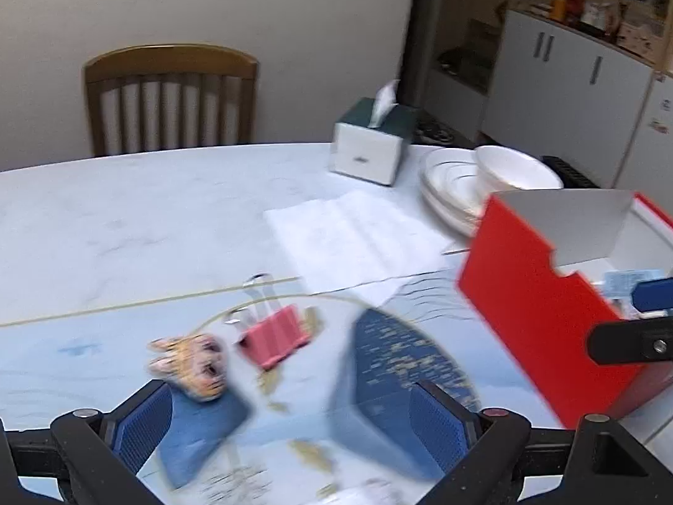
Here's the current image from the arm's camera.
### In comparison to the pink binder clip, how is the tissue box at (363, 152) placed relative to the camera: closer or farther?
Options: closer | farther
farther

### Toward the small cartoon-face charm in the image: is the tissue box at (363, 152) moved up or down?
Options: up | down
down

### Which way must the pink binder clip move to reach the cardboard box at (539, 252), left or right?
Options: left | right
right

### Is the width of the small cartoon-face charm small enough for fingers that open to 20 mm?
Options: Yes | No
No

### The tissue box at (363, 152) doesn't move. Which direction in the frame, up or down, does the cardboard box at (539, 252) have to travel to reach it?
Options: down | up
up

### To bring the cardboard box at (539, 252) over to the pink binder clip, does the robot need to move it down or up in the image?
Options: down | up
down

